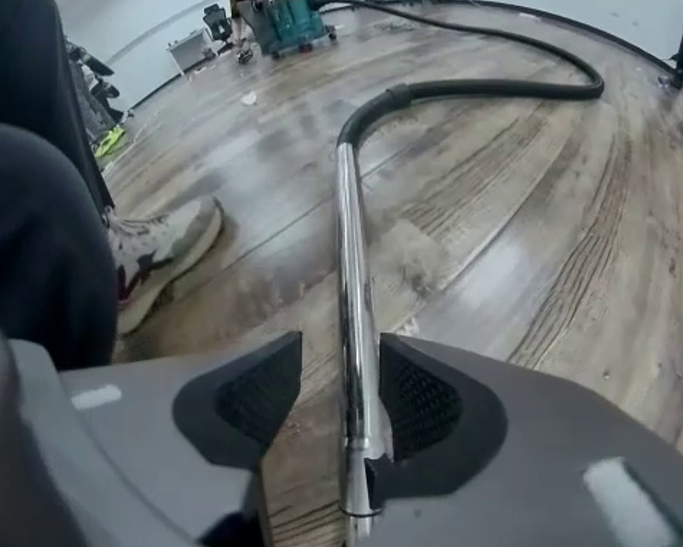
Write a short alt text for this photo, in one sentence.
A gripper's two dark-padded jaws sit on either side of a shiny metal tube joined to a black hose on a wood-look floor.
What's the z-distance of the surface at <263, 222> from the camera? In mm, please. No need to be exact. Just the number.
317
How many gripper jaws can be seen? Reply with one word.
Two
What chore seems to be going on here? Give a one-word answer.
Vacuuming
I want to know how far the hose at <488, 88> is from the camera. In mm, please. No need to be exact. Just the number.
320
